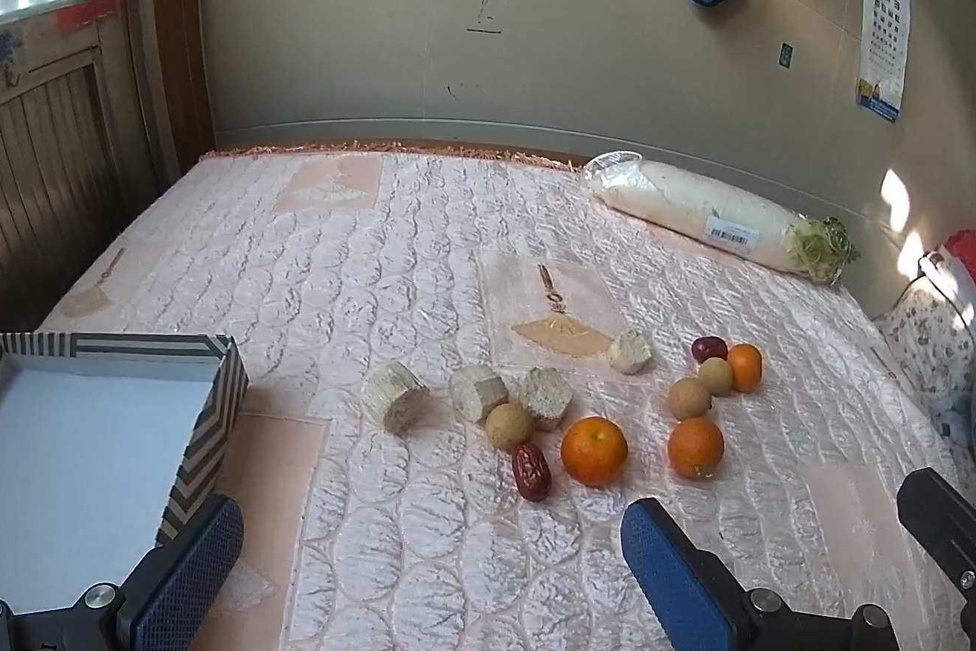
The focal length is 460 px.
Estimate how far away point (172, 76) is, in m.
0.517
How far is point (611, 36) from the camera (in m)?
0.542
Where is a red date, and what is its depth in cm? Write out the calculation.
Position in the image: (534, 481)
Endpoints: (524, 443), (538, 501)
Size in the image = √((538 − 524)² + (501 − 443)²) = 60 px
Physical size ≈ 2.9 cm
Distance = focal length × physical size / size in the image = 460 × 2.9 / 60 = 22.2 cm
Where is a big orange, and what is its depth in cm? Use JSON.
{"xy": [592, 444], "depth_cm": 20.8}
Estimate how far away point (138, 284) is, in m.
0.325
